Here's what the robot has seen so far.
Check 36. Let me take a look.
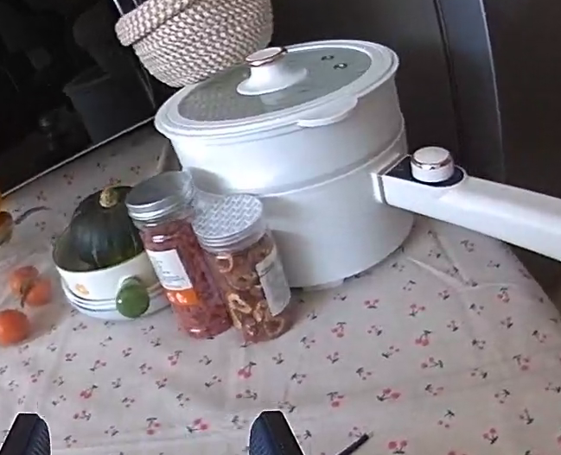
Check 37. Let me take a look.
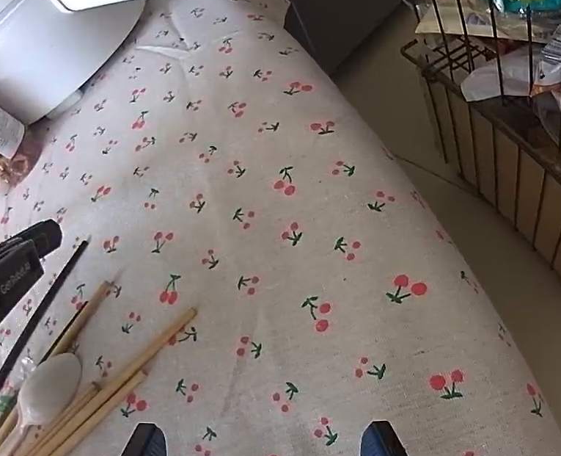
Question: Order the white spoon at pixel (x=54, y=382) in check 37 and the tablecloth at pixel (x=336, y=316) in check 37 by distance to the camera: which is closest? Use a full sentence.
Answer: For the white spoon at pixel (x=54, y=382) in check 37 versus the tablecloth at pixel (x=336, y=316) in check 37, closer to the camera is the tablecloth.

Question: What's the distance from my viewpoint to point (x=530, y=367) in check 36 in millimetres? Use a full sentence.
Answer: The camera depth at point (x=530, y=367) in check 36 is 364mm.

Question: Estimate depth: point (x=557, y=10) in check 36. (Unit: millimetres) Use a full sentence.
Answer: Judging by eye, point (x=557, y=10) in check 36 is 606mm from the camera.

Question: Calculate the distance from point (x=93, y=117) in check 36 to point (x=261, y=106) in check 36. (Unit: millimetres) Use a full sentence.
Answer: A straight line from point (x=93, y=117) in check 36 to point (x=261, y=106) in check 36 would be 308mm long.

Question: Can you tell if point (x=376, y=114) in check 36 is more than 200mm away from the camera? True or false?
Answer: True.

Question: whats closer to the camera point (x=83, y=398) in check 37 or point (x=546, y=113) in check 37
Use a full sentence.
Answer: Of point (x=83, y=398) in check 37 and point (x=546, y=113) in check 37, nearest the camera position is point (x=83, y=398) in check 37.

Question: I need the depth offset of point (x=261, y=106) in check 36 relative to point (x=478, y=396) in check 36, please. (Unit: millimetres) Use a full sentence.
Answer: The depth of point (x=261, y=106) in check 36 minus the depth of point (x=478, y=396) in check 36 comes out to 91mm.

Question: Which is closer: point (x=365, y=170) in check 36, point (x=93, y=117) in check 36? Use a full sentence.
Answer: In the depth comparison of point (x=365, y=170) in check 36 and point (x=93, y=117) in check 36, the closer one is point (x=365, y=170) in check 36.

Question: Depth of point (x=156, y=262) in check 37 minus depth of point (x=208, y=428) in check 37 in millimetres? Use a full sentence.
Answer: The difference in camera distance, point (x=156, y=262) in check 37 minus point (x=208, y=428) in check 37, is 61mm.

